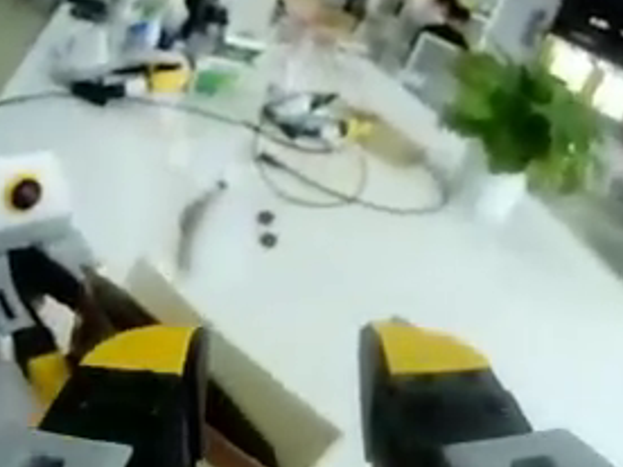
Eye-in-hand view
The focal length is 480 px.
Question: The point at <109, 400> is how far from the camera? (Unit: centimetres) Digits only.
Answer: 8.2

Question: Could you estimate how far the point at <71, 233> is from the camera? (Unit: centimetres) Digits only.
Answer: 29.3

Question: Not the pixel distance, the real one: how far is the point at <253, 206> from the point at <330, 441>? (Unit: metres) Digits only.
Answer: 0.449

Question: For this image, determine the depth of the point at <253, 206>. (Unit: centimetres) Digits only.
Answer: 61.0

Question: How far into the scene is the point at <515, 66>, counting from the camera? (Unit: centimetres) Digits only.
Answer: 79.9

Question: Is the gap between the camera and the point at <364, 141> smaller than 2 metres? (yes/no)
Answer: yes

